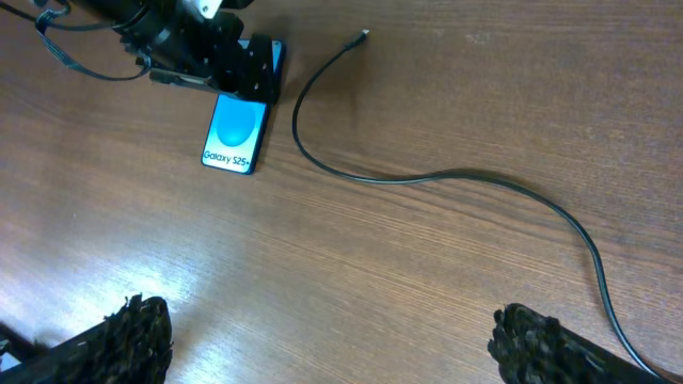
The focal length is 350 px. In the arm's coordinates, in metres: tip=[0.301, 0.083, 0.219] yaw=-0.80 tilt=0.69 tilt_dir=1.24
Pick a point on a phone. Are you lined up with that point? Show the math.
Phone: pixel (240, 116)
Spot straight below the gripper: (430, 273)
Error right in the image ≈ -0.204 m
Error up in the image ≈ 0.170 m
Image right, in the arm's axes = (cos(yaw), sin(yaw)) = (cos(-0.80), sin(-0.80)) = (0.697, -0.717)
Image up, in the arm's axes = (-sin(yaw), cos(yaw)) = (0.717, 0.697)
Move = error right × image right + error up × image up = -0.204 × (0.697, -0.717) + 0.170 × (0.717, 0.697) = (-0.020, 0.265) m
Target = tip + move = (0.301, 0.083) + (-0.020, 0.265) = (0.281, 0.348) m
Length of the move = √((-0.020)² + 0.265²) = 0.266 m
Lined up (within 0.02 m)? 0.266 ≥ 0.02, so no
